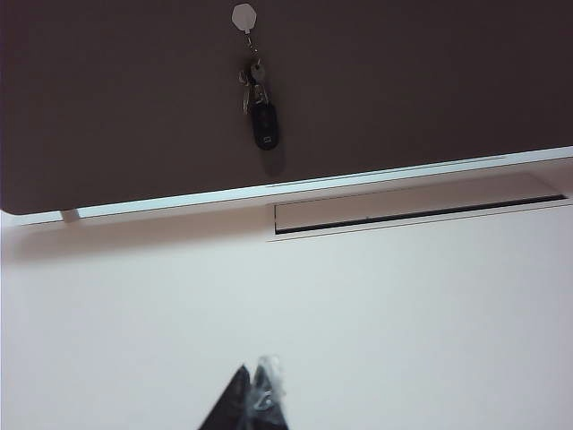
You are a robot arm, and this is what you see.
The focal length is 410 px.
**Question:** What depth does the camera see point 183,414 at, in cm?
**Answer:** Point 183,414 sits about 28.9 centimeters away.

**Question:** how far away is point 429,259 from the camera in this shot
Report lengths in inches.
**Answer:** 17.0 inches or so.

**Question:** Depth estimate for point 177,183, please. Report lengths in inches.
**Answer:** The camera is 24.2 inches from point 177,183.

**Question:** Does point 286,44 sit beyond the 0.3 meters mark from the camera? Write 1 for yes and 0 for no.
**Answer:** 1

